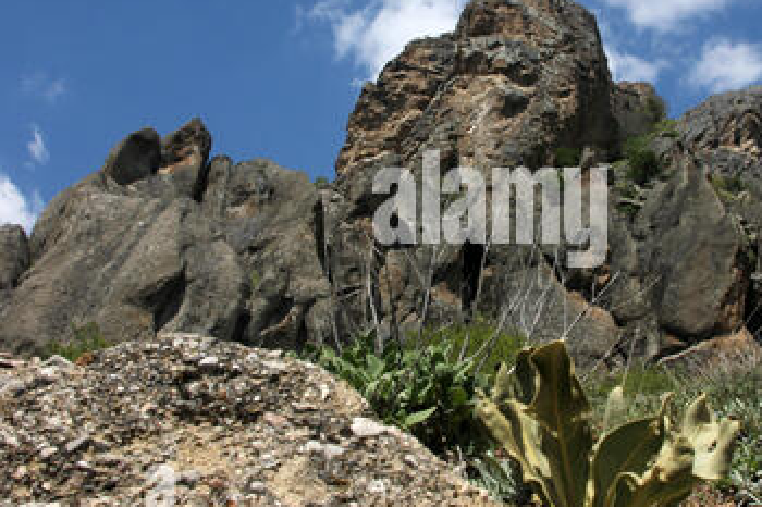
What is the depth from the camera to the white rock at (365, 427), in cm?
378.8
